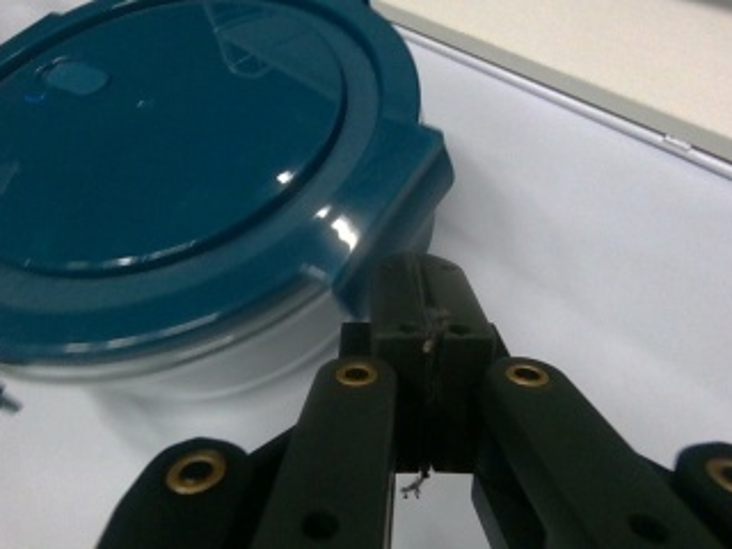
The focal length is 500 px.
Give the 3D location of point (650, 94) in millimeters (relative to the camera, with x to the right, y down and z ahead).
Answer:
(113, -71, 197)

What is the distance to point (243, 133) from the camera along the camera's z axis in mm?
113

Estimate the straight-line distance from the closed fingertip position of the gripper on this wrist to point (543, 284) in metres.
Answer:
0.08

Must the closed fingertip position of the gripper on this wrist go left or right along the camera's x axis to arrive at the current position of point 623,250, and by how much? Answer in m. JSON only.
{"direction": "right", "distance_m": 0.083}

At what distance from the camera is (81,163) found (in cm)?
12.8

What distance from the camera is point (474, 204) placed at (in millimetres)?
193

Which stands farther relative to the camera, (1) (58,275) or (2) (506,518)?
(1) (58,275)

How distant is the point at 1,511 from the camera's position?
0.14m

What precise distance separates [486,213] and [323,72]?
88 mm

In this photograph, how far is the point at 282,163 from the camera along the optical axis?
0.12 metres

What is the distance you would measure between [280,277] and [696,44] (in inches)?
8.57

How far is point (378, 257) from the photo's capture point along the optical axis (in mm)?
98

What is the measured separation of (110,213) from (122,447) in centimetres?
7.8

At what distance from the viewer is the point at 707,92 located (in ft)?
0.64

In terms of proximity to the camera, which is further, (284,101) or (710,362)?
(710,362)

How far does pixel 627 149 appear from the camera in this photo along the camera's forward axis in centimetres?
20.1

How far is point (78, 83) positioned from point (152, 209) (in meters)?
0.06

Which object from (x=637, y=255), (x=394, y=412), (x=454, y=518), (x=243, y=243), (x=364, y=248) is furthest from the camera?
(x=637, y=255)

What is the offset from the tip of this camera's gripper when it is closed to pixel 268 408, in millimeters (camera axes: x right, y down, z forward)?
(-38, 35, 42)

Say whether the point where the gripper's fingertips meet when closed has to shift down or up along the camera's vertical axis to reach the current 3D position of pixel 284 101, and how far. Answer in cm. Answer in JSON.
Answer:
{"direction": "up", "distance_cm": 4.9}

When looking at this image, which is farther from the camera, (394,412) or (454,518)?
(454,518)

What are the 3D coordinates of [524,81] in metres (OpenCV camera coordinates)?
(0.072, -0.087, 0.224)

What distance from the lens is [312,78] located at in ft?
0.42

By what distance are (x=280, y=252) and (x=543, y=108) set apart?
0.17 metres

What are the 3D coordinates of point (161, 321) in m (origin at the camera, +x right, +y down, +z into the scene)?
(-0.043, 0.010, 0.104)

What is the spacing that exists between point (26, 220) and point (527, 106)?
0.20 meters

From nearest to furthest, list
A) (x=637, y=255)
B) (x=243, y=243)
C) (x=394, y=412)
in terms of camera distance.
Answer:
1. (x=394, y=412)
2. (x=243, y=243)
3. (x=637, y=255)
